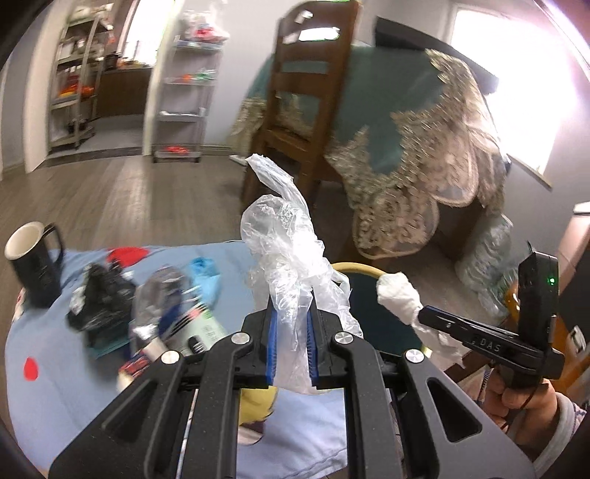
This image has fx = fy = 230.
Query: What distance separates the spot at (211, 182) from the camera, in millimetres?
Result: 1199 millimetres.
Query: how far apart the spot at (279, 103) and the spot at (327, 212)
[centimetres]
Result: 68.8 centimetres.
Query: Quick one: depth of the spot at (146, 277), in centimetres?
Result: 31.9 centimetres.
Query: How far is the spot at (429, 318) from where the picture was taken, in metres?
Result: 0.198 metres.
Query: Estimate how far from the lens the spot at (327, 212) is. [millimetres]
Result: 1277 millimetres.
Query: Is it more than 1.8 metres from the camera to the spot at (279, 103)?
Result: No.
